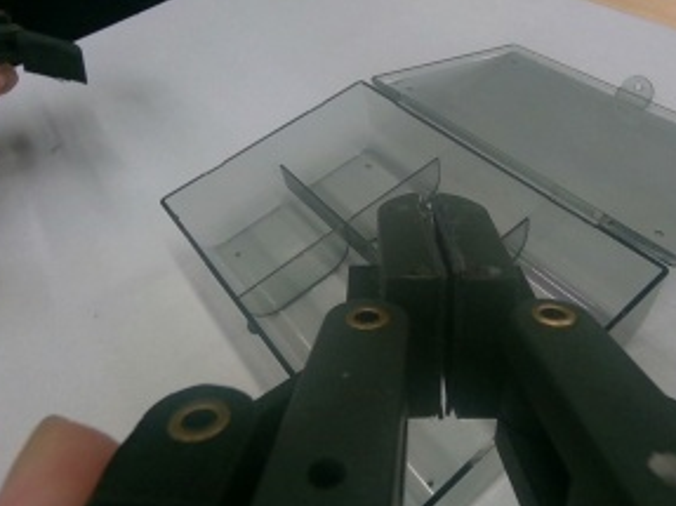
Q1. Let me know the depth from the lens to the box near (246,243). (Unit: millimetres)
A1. It's 281 mm away.

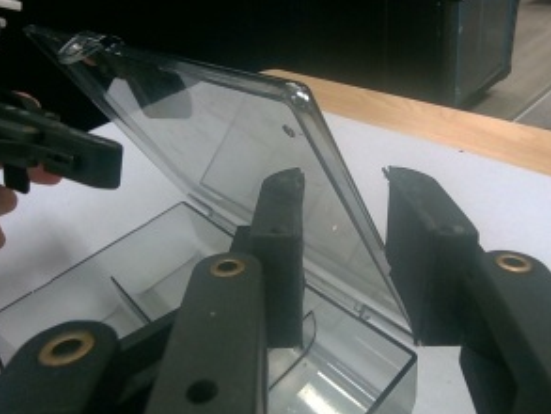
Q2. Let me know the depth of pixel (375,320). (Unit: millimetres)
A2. It's 171 mm away.

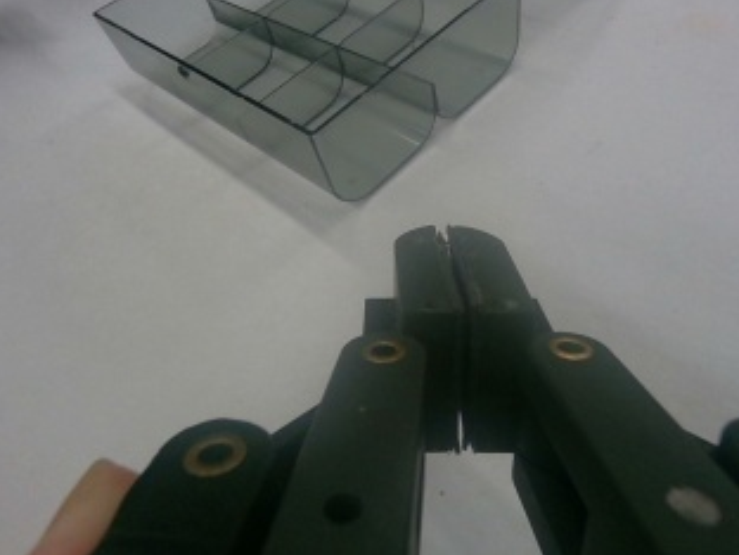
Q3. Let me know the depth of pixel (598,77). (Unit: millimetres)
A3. It's 229 mm away.

